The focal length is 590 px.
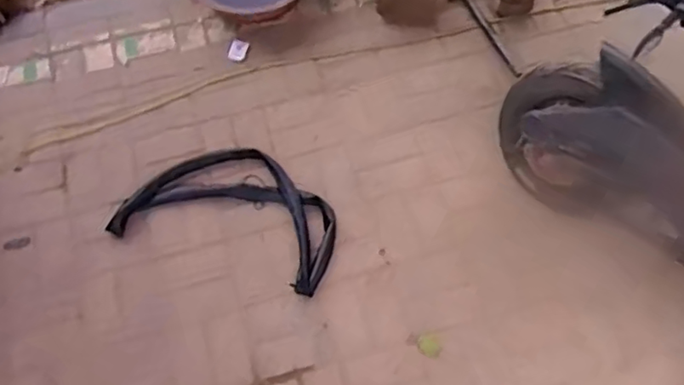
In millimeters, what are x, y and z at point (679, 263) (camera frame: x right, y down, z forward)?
(754, 163, 1316)

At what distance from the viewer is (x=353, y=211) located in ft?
4.994

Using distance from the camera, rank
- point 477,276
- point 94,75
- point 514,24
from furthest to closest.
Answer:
point 514,24
point 94,75
point 477,276

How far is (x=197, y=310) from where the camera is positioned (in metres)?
1.403

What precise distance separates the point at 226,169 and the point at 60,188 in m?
0.420

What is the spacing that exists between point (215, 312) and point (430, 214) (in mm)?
599

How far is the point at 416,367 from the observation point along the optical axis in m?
1.365

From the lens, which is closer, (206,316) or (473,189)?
(206,316)

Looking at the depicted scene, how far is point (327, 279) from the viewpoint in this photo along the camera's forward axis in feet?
4.751

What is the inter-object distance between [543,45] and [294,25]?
0.735 metres

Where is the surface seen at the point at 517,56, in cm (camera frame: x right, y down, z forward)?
(51.4, -39.0, 177.2)

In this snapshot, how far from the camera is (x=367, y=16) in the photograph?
1.803 m

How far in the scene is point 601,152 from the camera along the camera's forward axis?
1.352m

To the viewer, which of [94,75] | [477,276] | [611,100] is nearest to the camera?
[611,100]

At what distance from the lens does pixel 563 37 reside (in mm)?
1802

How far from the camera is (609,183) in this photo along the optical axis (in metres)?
1.366

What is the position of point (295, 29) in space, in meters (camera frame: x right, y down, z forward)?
(-0.135, -0.466, 1.762)

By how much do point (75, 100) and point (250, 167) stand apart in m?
0.499

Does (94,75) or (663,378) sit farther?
(94,75)

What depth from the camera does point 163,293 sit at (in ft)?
4.643

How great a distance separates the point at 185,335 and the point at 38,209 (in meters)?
0.496

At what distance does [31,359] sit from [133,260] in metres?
0.317
